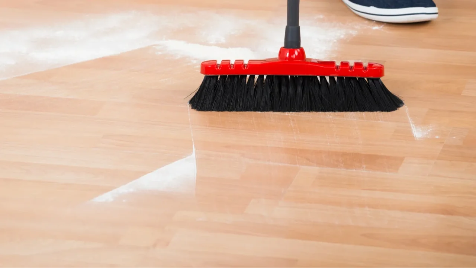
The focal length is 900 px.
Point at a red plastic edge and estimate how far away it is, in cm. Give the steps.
Position in the image: (292, 66)
Opposite edges: (202, 66), (383, 67)
Size in the image = √((383 - 202)² + (67 - 66)²) = 181 px
Physical size ≈ 28.0 cm
Distance from the camera = focal length · physical size / size in the image = 900 · 28.0 / 181 = 139.2 cm
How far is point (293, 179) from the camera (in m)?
1.234
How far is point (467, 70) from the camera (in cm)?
154.6
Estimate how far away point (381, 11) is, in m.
1.757
